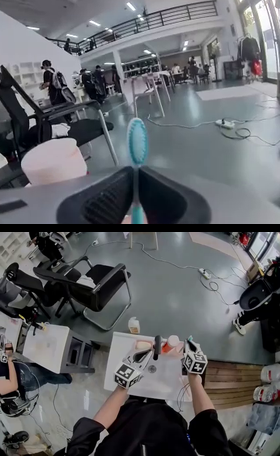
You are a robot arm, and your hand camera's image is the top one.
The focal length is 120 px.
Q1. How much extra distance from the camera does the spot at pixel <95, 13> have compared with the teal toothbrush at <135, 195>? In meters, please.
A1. 4.31

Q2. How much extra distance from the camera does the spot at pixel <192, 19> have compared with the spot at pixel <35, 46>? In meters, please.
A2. 1.58

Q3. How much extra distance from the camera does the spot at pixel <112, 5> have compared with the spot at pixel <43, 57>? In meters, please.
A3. 1.37

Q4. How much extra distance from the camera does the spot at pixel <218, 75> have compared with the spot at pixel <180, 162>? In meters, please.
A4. 3.46

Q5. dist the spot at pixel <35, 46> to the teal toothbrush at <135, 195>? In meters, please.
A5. 4.39

